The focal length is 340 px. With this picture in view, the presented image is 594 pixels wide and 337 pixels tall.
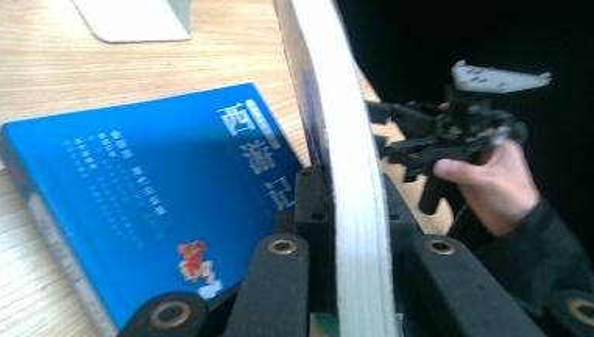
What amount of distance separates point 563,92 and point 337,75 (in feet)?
3.64

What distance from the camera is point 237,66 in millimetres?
357

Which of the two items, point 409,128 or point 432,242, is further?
point 409,128

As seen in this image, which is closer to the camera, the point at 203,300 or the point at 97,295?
the point at 203,300

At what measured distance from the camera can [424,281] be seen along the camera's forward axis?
65mm

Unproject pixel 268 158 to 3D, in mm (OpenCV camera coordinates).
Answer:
(-21, -8, 262)

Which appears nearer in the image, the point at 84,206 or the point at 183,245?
the point at 84,206

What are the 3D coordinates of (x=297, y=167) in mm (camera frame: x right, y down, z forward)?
(0, -1, 277)

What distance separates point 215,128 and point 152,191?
69 millimetres

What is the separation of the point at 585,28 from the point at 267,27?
893 millimetres

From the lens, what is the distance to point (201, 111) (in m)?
0.24

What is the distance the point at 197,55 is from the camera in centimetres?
32.7

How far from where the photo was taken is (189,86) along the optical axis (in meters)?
0.30

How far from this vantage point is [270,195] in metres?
0.25

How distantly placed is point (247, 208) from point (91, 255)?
94 millimetres

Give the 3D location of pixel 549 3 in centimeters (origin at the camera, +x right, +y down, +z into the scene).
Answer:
(65.5, -42.7, 86.3)

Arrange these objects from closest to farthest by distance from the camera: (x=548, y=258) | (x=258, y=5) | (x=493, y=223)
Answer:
(x=548, y=258) < (x=493, y=223) < (x=258, y=5)

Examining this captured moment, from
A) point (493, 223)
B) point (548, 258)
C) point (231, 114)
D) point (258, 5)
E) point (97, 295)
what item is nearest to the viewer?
point (97, 295)

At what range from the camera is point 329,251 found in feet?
0.26

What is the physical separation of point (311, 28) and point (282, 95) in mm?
317

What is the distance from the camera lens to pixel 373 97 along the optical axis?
20.85 inches

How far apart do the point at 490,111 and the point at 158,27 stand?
0.31 m

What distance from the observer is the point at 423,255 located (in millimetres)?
69
